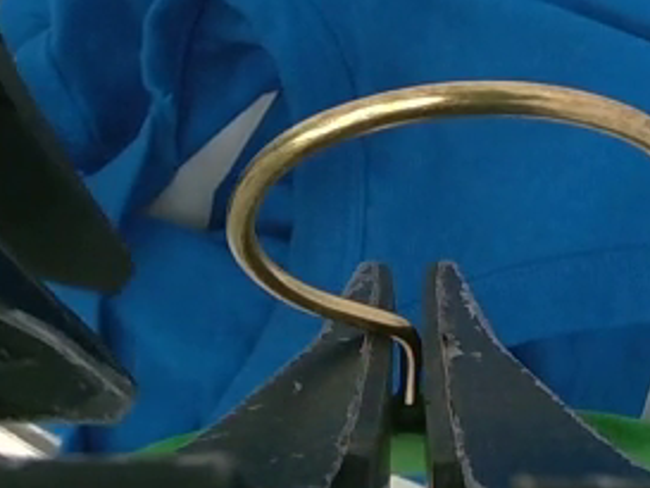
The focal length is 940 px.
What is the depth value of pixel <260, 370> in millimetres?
299mm
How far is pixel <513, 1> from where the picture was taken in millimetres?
295mm
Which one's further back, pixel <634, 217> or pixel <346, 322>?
pixel <634, 217>
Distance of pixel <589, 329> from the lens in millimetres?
299mm
